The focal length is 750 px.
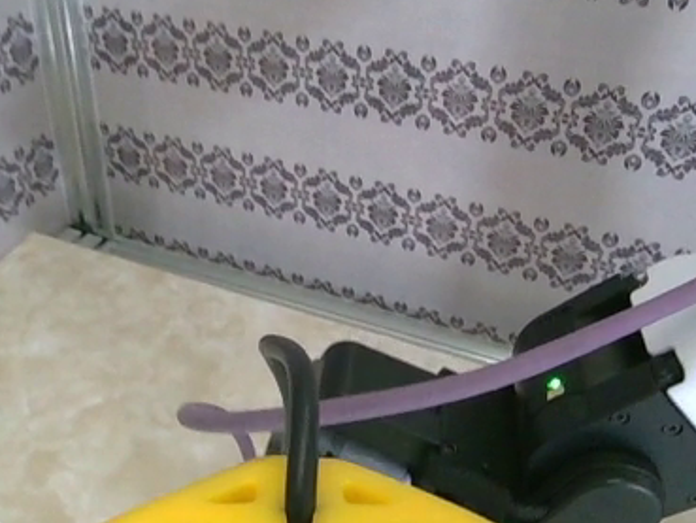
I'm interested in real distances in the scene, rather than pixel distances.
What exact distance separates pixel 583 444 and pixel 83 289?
579 mm

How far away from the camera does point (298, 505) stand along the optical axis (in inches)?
3.09

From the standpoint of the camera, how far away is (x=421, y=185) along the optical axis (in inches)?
27.85

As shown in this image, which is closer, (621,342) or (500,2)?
(621,342)

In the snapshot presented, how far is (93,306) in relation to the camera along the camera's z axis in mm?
711

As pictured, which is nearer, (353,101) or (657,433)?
(657,433)

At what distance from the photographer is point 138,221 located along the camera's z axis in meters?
0.869

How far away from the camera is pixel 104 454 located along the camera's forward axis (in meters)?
0.568

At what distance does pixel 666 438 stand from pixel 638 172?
1.349 ft

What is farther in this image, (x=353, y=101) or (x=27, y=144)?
(x=27, y=144)

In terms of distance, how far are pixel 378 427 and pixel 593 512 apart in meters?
0.079

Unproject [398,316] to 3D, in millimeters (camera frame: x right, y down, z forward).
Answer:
(52, 57, 791)

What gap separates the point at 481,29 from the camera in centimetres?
60.7

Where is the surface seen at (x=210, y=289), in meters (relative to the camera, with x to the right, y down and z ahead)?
(-0.139, 0.028, 0.741)

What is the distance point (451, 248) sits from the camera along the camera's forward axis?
0.732 metres

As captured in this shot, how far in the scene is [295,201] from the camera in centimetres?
76.9

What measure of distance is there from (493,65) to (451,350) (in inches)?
10.62
